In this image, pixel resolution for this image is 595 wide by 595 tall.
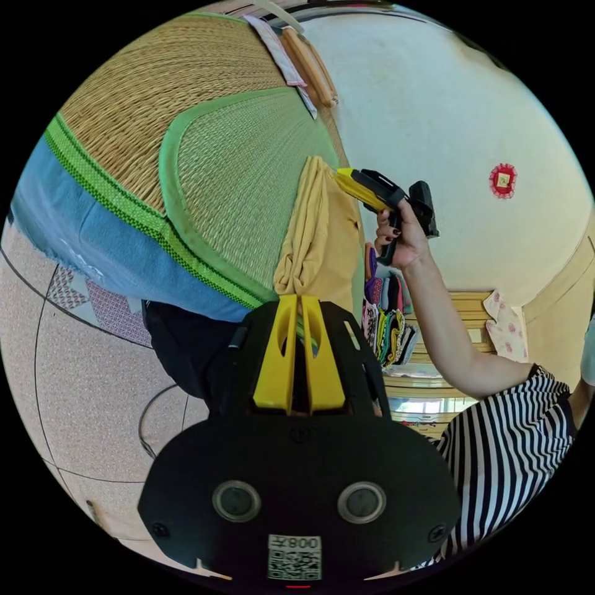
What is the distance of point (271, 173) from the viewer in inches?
10.42

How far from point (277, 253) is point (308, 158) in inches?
15.36

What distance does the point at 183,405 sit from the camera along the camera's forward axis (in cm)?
76.7

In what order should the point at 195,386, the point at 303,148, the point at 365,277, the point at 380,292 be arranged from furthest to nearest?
the point at 380,292 > the point at 365,277 > the point at 303,148 > the point at 195,386

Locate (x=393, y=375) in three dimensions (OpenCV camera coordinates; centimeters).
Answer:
(151.4, 116.7, 242.1)

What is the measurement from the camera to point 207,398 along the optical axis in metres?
0.27

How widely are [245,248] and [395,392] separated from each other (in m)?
3.03

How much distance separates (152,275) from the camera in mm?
144

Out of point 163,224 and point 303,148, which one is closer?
point 163,224

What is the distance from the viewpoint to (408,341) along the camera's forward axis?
1913 mm

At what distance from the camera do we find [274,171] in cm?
27.4

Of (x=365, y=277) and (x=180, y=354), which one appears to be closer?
(x=180, y=354)

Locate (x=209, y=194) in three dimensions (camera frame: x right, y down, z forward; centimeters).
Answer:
(-9.7, -11.8, 15.1)

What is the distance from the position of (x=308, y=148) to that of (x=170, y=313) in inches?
25.35

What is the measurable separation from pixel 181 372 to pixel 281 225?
1.140ft

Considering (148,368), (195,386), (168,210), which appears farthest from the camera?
(148,368)

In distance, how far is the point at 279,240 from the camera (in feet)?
0.96

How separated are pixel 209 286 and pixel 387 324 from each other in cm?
159.9

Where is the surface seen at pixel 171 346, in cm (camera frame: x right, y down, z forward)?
(-27.3, 9.2, 30.7)

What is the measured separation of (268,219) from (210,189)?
0.12 m

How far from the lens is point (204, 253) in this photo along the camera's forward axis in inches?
6.29

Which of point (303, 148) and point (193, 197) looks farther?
point (303, 148)

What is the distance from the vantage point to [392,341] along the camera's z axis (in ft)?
4.58
